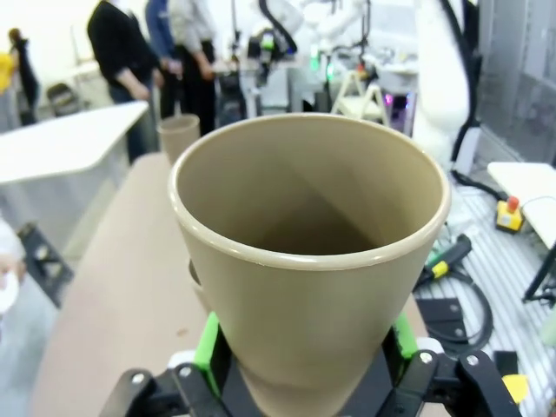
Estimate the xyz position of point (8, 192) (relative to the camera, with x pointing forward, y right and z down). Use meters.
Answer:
(1.638, -1.906, -0.151)

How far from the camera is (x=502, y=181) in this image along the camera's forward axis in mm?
844

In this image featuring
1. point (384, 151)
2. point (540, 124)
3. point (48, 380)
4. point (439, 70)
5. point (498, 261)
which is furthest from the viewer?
point (540, 124)

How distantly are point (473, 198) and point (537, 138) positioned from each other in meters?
2.601

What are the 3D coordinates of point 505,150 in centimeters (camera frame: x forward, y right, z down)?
(263.7, 235.4, -65.5)

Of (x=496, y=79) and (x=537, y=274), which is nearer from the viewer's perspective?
(x=537, y=274)

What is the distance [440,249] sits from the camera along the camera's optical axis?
68.4 cm

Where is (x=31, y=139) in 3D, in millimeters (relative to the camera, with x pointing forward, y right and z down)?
(1140, -1167, -352)

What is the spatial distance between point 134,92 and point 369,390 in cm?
167.6

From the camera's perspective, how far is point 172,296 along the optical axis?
0.482 m

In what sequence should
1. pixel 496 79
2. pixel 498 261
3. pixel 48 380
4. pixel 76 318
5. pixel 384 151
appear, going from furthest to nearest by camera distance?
pixel 496 79 → pixel 498 261 → pixel 76 318 → pixel 48 380 → pixel 384 151

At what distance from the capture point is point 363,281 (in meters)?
0.062

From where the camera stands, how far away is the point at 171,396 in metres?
0.083

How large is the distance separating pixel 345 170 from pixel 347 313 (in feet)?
0.213

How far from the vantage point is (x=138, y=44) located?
4.695 ft

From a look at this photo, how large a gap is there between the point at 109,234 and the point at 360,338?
0.649m

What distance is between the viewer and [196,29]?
1.779 metres

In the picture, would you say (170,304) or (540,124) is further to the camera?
(540,124)

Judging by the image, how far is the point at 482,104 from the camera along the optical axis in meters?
2.997

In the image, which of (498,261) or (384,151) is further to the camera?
(498,261)

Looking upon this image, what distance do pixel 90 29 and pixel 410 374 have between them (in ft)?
6.040

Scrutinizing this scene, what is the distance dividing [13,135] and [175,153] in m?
1.448

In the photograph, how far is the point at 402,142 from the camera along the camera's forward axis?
0.097 meters
